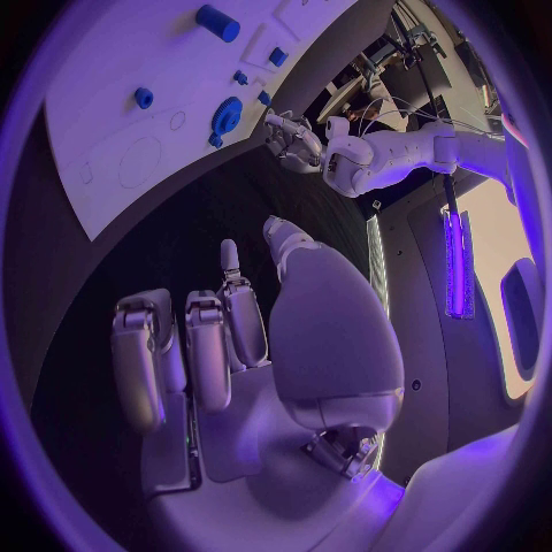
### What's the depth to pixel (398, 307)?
The depth is 121.0 centimetres.

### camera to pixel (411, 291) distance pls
The camera is 116.3 centimetres from pixel (411, 291).

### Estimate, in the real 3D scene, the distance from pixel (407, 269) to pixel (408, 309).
Around 43.0 centimetres, point to point.

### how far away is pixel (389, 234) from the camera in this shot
Somewhere near 184.3 centimetres.

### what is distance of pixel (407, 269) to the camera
Pixel (407, 269) sits about 131.0 centimetres away.

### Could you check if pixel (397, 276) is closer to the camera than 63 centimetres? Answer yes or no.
No

